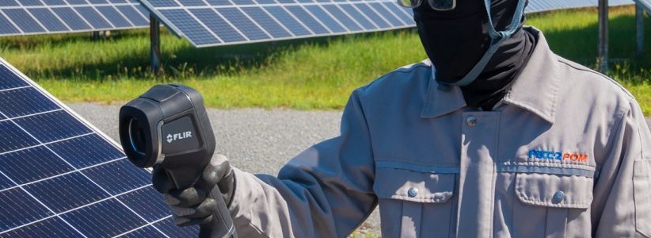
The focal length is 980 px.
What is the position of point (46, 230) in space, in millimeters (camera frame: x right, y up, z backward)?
(-860, -342, -3213)

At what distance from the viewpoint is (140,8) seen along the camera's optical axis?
21.4m

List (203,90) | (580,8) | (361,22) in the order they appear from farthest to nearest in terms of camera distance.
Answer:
1. (580,8)
2. (361,22)
3. (203,90)

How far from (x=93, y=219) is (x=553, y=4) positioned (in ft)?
90.7

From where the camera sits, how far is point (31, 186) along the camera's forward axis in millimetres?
3413

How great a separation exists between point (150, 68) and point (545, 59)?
47.3ft

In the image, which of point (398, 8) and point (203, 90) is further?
point (398, 8)

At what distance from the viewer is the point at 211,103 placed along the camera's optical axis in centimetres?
1306

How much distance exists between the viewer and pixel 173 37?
22110 millimetres

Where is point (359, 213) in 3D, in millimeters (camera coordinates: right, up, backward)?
(97, -258, -2712)

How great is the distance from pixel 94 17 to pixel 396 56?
6.94 m

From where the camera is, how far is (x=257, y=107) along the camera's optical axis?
12.8m

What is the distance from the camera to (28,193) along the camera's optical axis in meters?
3.37

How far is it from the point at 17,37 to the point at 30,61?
6625 millimetres

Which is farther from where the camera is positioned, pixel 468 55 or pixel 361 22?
pixel 361 22

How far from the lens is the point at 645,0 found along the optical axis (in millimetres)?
12378

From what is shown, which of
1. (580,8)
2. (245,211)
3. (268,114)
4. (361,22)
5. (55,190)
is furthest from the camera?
(580,8)

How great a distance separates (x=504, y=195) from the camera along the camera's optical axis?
2.48 metres

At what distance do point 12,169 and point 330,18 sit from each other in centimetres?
1534

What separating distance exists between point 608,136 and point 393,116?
57 centimetres

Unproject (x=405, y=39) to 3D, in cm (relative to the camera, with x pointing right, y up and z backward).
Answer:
(153, 152, -1869)

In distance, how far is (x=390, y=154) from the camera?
2.59 metres

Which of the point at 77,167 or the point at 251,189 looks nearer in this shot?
the point at 251,189
